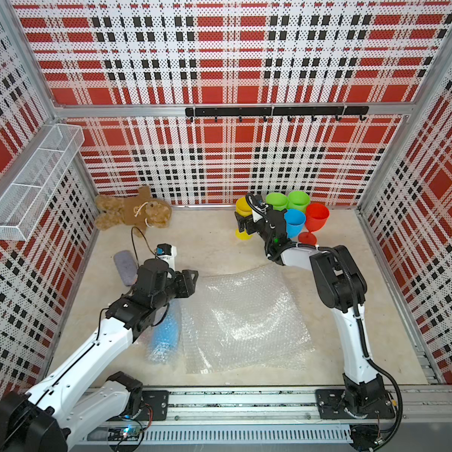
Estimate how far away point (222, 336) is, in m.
0.84
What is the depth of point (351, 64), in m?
0.82
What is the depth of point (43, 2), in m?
0.71
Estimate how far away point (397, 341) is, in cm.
87.1
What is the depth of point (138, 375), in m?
0.81
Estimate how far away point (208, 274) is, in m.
1.02
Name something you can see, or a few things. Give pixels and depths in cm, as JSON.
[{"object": "empty bubble wrap sheet", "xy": [249, 319], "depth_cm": 86.9}, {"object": "blue glass in bubble wrap", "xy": [164, 338], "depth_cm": 78.7}, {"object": "white wire mesh basket", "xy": [9, 216], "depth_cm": 69.7}, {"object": "brown teddy bear", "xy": [141, 211], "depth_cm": 111.4}, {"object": "black hook rail", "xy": [289, 111], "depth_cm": 90.0}, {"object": "aluminium base rail", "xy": [179, 414], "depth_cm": 74.3}]
